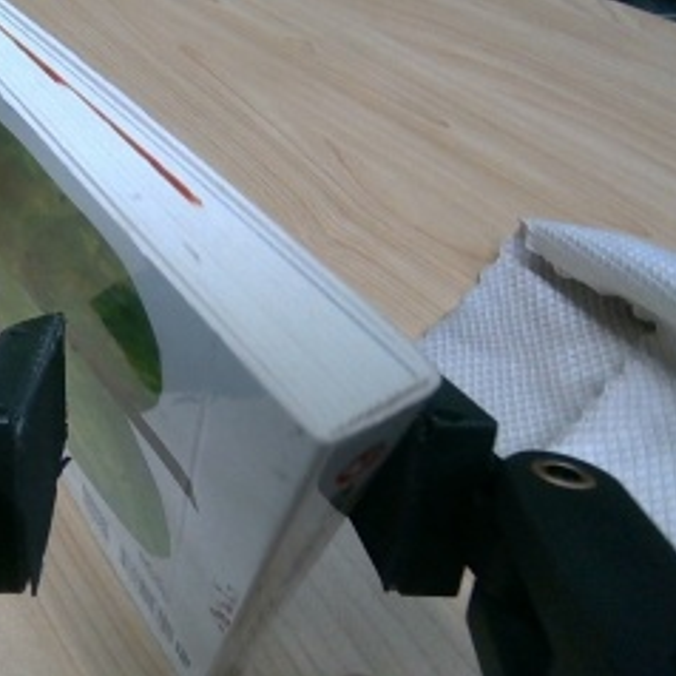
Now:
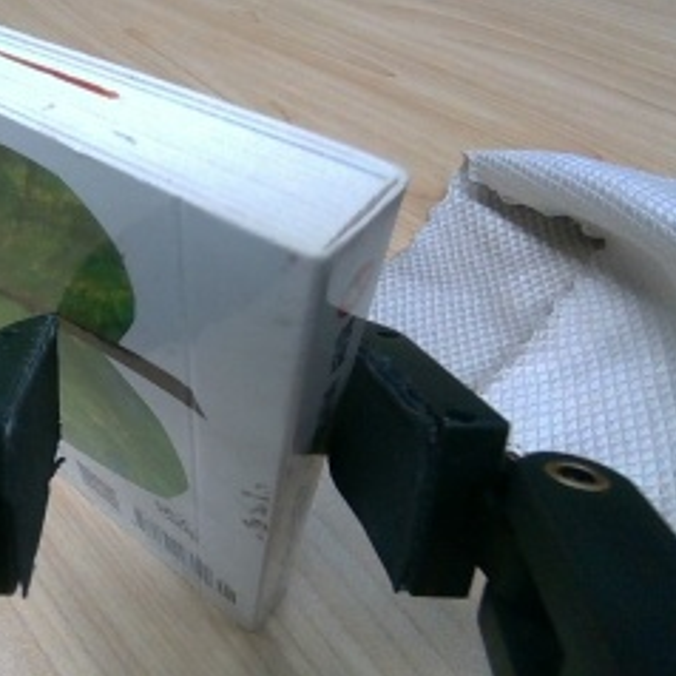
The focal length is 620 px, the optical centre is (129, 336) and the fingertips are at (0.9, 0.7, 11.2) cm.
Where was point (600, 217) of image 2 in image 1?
[655, 303]
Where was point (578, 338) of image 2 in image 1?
[626, 423]
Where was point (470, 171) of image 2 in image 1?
[526, 240]
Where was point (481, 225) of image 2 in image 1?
[531, 293]
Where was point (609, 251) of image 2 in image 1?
[659, 336]
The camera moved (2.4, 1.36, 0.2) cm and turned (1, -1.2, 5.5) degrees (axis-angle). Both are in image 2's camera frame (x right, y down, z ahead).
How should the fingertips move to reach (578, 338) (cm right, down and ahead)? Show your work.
Same point in image 1: (626, 423)
Lens distortion: small
Corrected for the turn = (626, 423) rotated by (-1, 1.2, -5.5) degrees = (655, 386)
Shift in x = 655 − 578 = 77 px
Pixels from centre = 655 − 129 = 526 px
Depth = (focal length × move right − pixels from centre × move ahead) ÷ shift = (620 × 2.4 − 526 × 0.2) ÷ 77 = (1488 − 105.2) ÷ 77 = 1382.8 ÷ 77 = 18.0 cm
Right of the camera = (x − centre x) × depth ÷ focal length = (578 − 129) × 18.0 ÷ 620 = 13.0 cm
Down from the camera = (y − centre y) × depth ÷ focal length = (338 − 336) × 18.0 ÷ 620 = 0.1 cm
Offset = (right, down, depth) − fingertips = (13.0, 0.1, 18.0) − (0.9, 0.7, 11.2) = (12.1, -0.6, 6.8) cm
Between the fingers? no
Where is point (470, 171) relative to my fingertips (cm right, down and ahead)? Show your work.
Same point in image 1: (526, 240)
Lens distortion: small
Corrected for the turn = (526, 240) rotated by (-1, 1.2, -5.5) degrees = (533, 211)
Shift in x = 533 − 470 = 63 px
Pixels from centre = 533 − 129 = 404 px
Depth = (focal length × move right − pixels from centre × move ahead) ÷ shift = (620 × 2.4 − 404 × 0.2) ÷ 63 = (1488 − 80.8) ÷ 63 = 1407.2 ÷ 63 = 22.3 cm
Right of the camera = (x − centre x) × depth ÷ focal length = (470 − 129) × 22.3 ÷ 620 = 12.3 cm
Down from the camera = (y − centre y) × depth ÷ focal length = (171 − 336) × 22.3 ÷ 620 = -5.9 cm
Offset = (right, down, depth) − fingertips = (12.3, -5.9, 22.3) − (0.9, 0.7, 11.2) = (11.4, -6.6, 11.1) cm
Between the fingers? no
